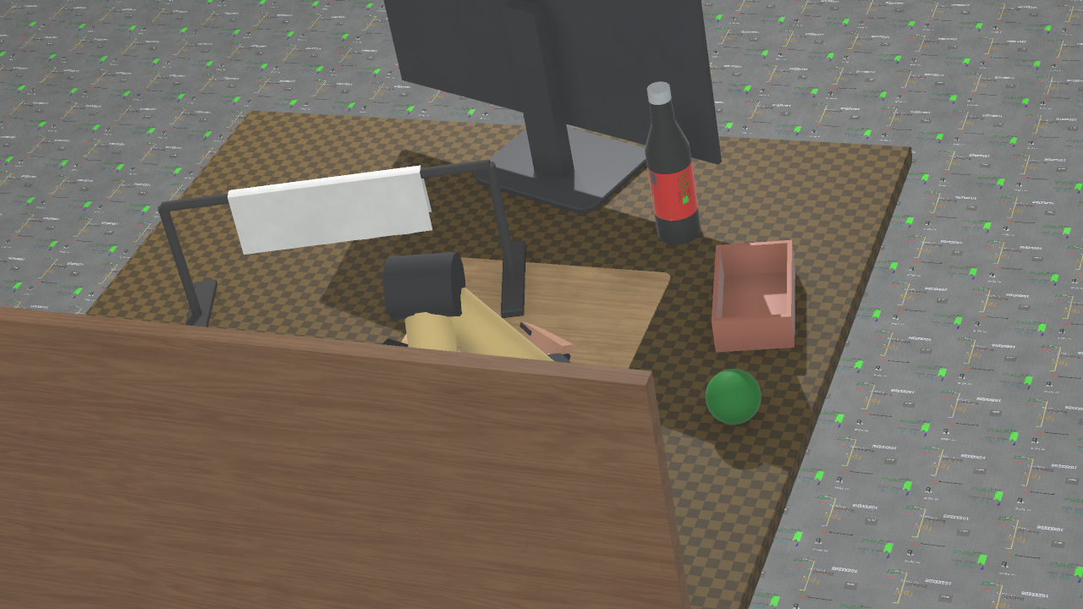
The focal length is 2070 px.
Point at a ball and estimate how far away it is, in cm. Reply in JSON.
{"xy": [733, 396], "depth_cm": 244.9}
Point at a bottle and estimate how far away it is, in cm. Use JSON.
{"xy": [670, 172], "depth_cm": 273.9}
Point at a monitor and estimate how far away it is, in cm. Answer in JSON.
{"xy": [565, 83], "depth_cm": 289.0}
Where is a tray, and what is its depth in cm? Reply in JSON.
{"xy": [754, 296], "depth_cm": 268.4}
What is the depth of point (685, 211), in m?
2.78
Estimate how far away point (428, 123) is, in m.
3.17
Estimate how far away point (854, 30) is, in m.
4.84
